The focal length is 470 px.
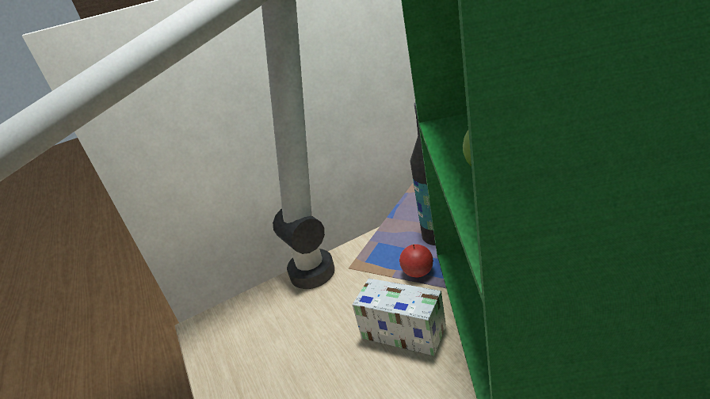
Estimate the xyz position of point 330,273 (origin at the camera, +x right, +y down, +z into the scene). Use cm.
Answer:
(-5.1, 15.0, 95.3)

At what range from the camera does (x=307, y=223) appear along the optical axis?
0.884 metres

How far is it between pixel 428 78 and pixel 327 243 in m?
0.592

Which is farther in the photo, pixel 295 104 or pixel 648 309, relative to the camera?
pixel 295 104

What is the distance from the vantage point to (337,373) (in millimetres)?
759

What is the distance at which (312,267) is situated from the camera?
944 millimetres

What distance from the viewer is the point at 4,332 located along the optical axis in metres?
2.072

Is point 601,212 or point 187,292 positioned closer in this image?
point 601,212

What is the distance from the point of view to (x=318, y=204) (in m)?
1.168

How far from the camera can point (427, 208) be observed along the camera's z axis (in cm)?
93.9

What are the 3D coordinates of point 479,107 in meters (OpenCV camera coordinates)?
(0.086, -0.064, 0.326)

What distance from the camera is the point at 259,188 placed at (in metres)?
1.076

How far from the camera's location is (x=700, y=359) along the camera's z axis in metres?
0.464

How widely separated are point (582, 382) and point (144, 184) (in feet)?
2.758

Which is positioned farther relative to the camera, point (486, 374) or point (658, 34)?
point (486, 374)

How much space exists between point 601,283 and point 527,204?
4.53 inches

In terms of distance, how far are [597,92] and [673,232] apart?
0.497 ft
